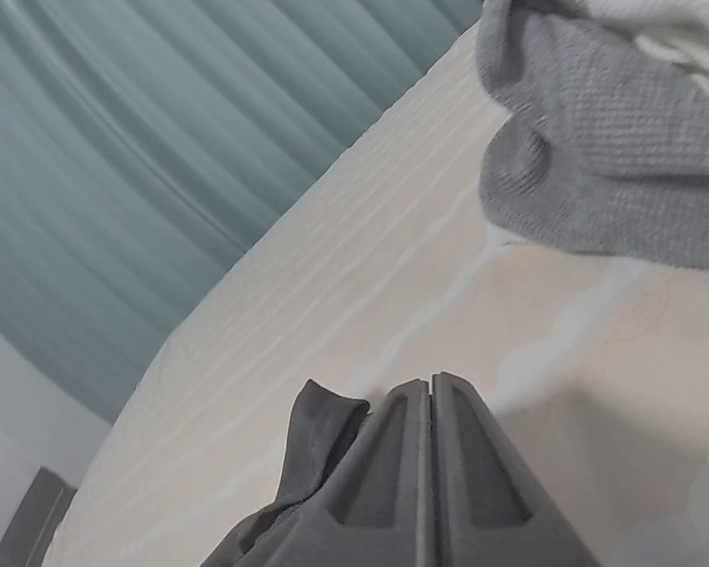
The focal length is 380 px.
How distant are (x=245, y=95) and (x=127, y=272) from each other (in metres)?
0.98

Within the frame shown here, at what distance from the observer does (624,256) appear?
0.12 metres

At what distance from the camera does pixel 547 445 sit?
0.371ft

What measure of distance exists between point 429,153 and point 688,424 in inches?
14.94

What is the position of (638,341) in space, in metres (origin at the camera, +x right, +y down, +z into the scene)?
(0.091, 0.024, 0.105)

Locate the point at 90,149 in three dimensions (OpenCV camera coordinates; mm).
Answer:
(-1118, -481, 1362)

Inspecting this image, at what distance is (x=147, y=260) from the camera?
160.9 cm

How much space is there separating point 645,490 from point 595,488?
0.01 metres

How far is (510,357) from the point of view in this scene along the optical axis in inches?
5.83

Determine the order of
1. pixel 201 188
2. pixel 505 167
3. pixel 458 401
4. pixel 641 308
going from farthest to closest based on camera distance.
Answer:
pixel 201 188 > pixel 505 167 > pixel 641 308 > pixel 458 401

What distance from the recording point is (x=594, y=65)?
105mm

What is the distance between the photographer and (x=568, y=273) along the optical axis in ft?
0.48

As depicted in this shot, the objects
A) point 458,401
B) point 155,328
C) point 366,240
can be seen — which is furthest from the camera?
point 155,328

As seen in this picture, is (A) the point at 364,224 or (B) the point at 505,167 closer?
(B) the point at 505,167

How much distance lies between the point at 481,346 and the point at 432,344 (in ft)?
0.11

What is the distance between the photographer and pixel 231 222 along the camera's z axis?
1494 mm

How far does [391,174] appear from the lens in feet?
1.56

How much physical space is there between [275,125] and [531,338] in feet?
4.41

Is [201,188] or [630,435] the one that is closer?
[630,435]

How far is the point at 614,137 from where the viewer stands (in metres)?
0.10

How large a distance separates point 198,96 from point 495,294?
1427 millimetres

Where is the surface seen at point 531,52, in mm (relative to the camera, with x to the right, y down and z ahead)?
(83, -107, 142)

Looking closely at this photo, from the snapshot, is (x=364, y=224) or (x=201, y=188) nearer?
(x=364, y=224)
